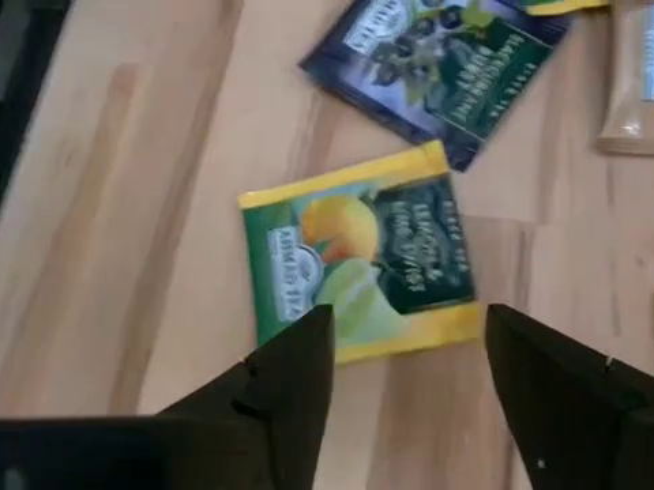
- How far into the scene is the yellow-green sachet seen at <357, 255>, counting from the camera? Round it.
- The camera is separated from the yellow-green sachet seen at <357, 255> by 15 cm.
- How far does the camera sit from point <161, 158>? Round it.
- Seen from the camera, point <161, 158> lies at a depth of 19 cm.
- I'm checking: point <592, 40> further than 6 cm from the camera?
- Yes
